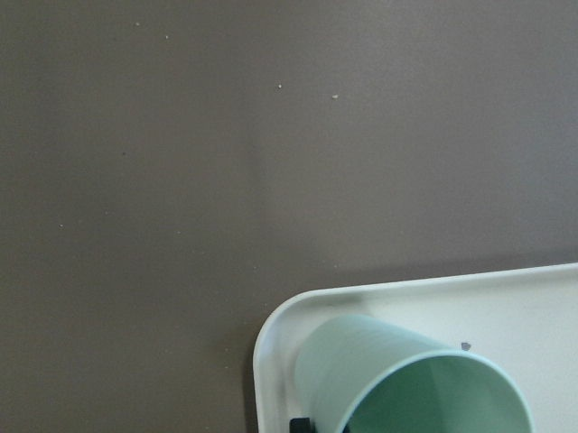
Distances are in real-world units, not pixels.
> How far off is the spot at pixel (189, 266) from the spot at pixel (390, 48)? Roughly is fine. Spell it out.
seventeen centimetres
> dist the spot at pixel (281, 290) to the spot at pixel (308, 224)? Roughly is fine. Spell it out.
four centimetres
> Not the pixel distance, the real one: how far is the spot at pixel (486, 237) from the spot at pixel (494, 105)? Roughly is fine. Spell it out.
eight centimetres
